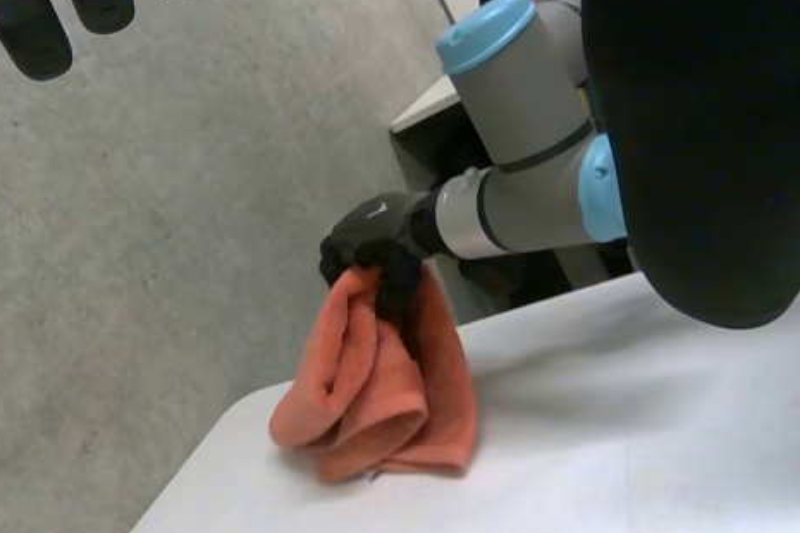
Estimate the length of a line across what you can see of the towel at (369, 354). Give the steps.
Actual size ≈ 17.9 cm
Opposite edges: (365, 268), (376, 470)
Apparent size = √((376 − 365)² + (470 − 268)²) = 202 px
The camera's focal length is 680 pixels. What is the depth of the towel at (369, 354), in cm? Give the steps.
Distance from the camera = focal length × actual size / apparent size = 680 × 17.9 / 202 = 60.3 cm
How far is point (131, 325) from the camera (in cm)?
86.2
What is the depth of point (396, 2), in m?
2.221
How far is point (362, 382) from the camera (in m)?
0.574
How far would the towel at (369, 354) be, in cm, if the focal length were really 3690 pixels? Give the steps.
Distance from the camera = focal length × actual size / apparent size = 3690 × 17.9 / 202 = 327.0 cm
